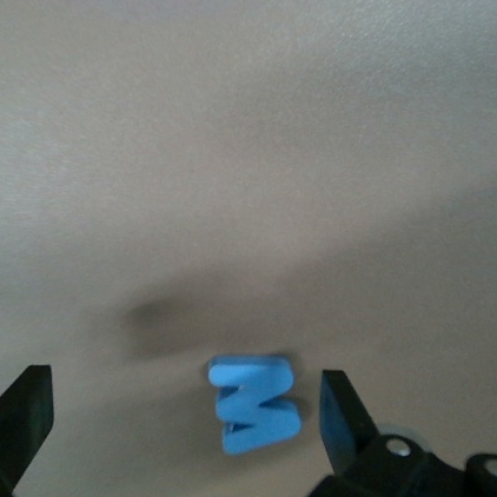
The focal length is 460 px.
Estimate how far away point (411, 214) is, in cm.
16.5
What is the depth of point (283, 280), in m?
0.172
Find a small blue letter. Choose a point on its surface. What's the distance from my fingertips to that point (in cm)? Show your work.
Where the fingertips would meet: at (187, 391), depth ≈ 16.4 cm
Small blue letter: at (253, 404), depth ≈ 17.5 cm
Forward = object depth - fingertip depth = 17.5 - 16.4 = 1.1 cm
Right of the fingertips ≈ 2.5 cm
Down from the fingertips ≈ 0.9 cm
Straight-line distance = sqrt(forward^2 + right^2 + down^2) = sqrt(1.1^2 + 2.5^2 + 0.9^2) = 2.9 cm
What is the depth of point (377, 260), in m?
0.169
